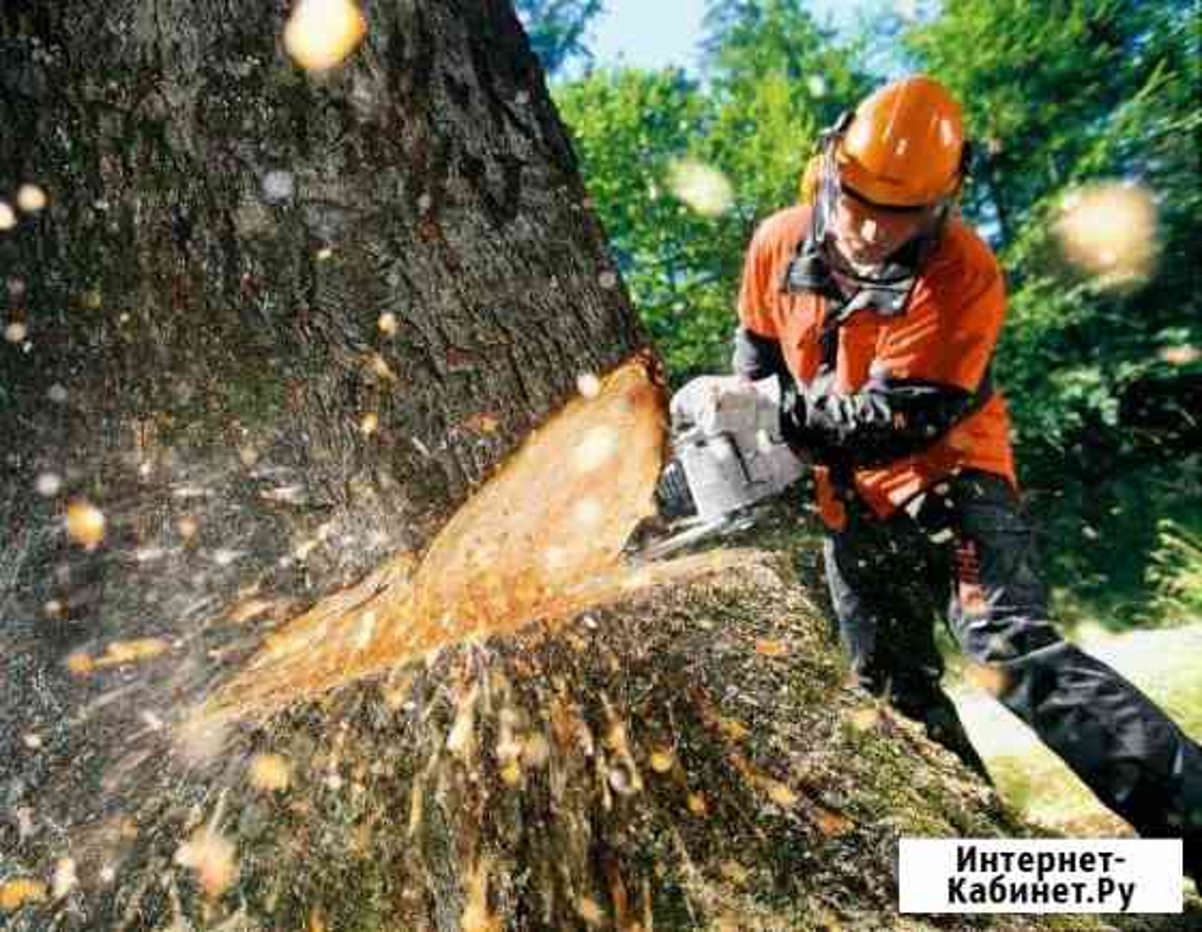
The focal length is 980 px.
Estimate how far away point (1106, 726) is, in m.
1.499
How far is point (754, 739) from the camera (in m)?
1.188
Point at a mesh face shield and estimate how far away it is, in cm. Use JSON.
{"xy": [868, 217], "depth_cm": 171.8}
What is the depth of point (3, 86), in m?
1.328
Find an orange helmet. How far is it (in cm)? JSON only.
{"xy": [904, 144], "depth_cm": 165.1}
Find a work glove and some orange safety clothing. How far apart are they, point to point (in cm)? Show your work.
Work glove: at (730, 406), depth: about 183.6 cm
Orange safety clothing: at (893, 353), depth: about 168.4 cm
Gap in the image plane: about 27.2 cm
Depth gap = 183.6 - 168.4 = 15.2 cm
Straight-line distance = sqrt(gap in the image plane^2 + depth gap^2) = sqrt(27.2^2 + 15.2^2) = 31.2 cm
